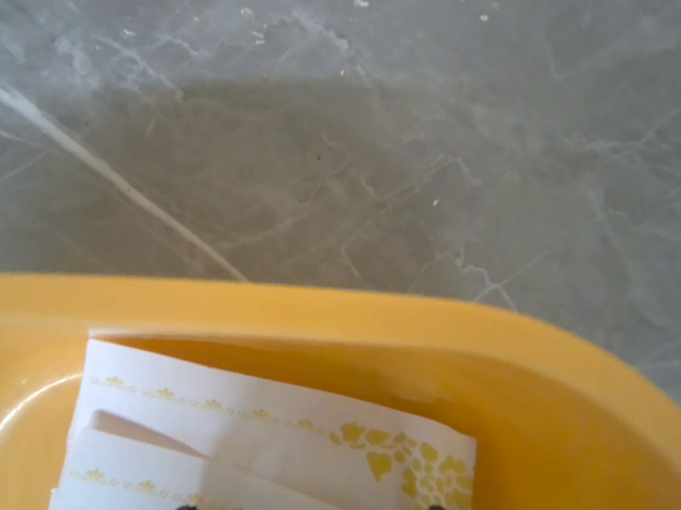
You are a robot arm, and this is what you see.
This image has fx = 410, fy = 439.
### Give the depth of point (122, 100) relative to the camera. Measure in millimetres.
Approximately 119 mm.

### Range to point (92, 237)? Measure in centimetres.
11.2 cm from the camera.

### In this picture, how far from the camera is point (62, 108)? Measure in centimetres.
It's 11.6 cm away.

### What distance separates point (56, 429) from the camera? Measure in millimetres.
It's roughly 93 mm from the lens.

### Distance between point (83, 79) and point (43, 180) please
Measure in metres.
About 0.030 m, straight-line.

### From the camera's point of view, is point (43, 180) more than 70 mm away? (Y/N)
Y

